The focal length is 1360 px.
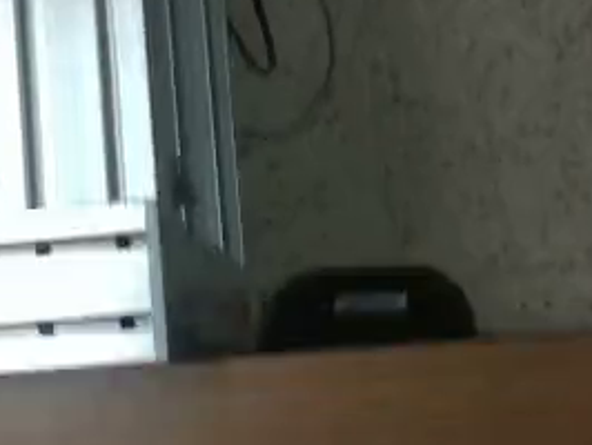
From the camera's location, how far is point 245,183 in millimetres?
1201

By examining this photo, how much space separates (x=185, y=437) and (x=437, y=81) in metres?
0.73

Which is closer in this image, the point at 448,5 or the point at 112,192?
the point at 112,192

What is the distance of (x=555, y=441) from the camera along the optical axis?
20.70 inches

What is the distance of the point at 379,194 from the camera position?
1.20 m

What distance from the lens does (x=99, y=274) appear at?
1.505ft

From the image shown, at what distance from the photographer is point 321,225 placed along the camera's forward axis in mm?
1200

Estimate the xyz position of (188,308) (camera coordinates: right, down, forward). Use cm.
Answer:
(-4.2, 3.4, 53.0)

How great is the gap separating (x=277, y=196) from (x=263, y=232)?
34 millimetres

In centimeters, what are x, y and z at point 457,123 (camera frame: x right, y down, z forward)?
(14.1, -8.7, 120.8)

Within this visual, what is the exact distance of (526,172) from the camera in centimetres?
120.4

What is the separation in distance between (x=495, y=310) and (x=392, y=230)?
110 millimetres

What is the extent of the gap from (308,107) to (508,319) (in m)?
0.25

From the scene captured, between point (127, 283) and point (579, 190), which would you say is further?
point (579, 190)

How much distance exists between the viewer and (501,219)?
1.20 meters

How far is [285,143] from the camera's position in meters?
1.21

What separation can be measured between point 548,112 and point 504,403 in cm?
71.4

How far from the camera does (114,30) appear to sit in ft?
1.58

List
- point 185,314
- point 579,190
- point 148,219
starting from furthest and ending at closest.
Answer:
point 579,190 → point 185,314 → point 148,219

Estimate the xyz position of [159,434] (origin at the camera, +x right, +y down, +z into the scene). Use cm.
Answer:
(-5.3, 8.3, 53.1)

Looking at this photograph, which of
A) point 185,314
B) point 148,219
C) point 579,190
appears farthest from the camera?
point 579,190

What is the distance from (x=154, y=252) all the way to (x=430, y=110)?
77.7 cm

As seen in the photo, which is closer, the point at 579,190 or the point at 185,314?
the point at 185,314
